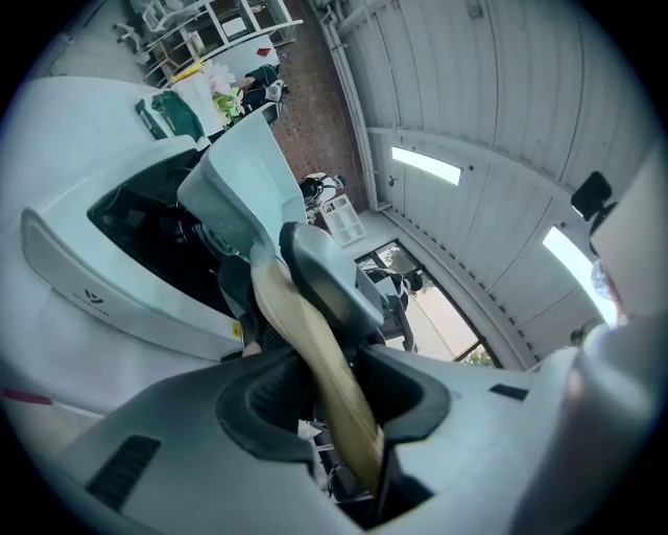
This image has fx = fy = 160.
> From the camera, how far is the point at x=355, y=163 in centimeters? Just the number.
314
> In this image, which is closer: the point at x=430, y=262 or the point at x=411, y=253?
point at x=430, y=262
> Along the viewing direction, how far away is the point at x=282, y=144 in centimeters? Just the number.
239
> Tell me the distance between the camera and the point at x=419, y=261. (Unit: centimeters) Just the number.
311
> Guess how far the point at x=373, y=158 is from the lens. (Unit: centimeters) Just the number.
309
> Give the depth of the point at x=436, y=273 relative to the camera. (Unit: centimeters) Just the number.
275
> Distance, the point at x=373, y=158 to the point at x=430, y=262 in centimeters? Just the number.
260
